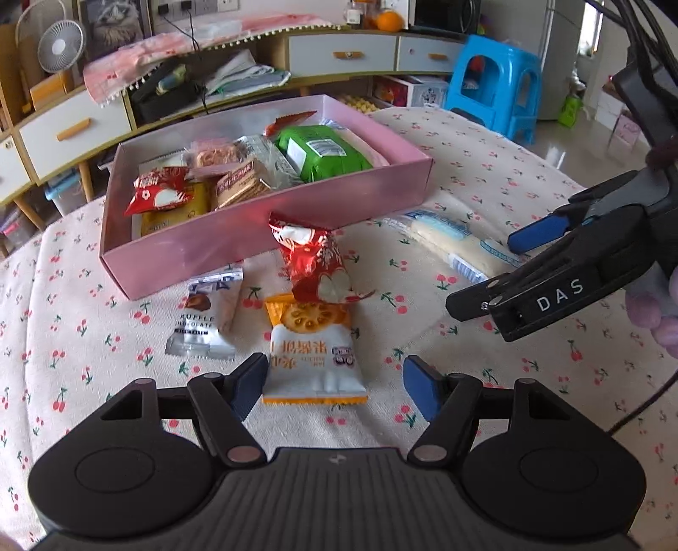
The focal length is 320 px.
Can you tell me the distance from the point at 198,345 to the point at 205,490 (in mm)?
117

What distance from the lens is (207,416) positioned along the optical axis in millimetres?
72

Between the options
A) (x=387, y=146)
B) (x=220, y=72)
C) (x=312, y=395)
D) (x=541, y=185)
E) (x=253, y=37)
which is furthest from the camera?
(x=220, y=72)

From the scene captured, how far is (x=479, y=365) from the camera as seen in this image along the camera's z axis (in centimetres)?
16.5

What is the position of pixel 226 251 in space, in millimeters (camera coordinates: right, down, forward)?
(-71, -24, 198)

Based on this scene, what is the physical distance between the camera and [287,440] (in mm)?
135

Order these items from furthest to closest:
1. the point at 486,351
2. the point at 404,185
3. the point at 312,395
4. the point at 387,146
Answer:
the point at 387,146 > the point at 404,185 > the point at 486,351 > the point at 312,395

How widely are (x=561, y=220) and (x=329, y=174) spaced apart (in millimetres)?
175

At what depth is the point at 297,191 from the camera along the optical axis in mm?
191

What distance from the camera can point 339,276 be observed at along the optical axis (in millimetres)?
185

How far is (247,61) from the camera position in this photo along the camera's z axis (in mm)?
822

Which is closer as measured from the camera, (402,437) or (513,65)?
(402,437)

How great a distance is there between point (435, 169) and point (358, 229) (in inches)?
5.46

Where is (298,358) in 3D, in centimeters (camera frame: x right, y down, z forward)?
(-1.8, 3.4, 14.8)

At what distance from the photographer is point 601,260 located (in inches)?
3.58

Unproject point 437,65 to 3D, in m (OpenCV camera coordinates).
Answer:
(0.466, -1.021, 1.124)

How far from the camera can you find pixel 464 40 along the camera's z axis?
3.461ft

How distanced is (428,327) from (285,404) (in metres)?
0.09

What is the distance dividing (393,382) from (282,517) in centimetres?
12.3

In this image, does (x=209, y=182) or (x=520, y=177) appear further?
(x=520, y=177)

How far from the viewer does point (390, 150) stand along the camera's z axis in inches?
10.67

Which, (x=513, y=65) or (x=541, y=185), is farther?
(x=513, y=65)

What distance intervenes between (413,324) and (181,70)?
3.147 feet
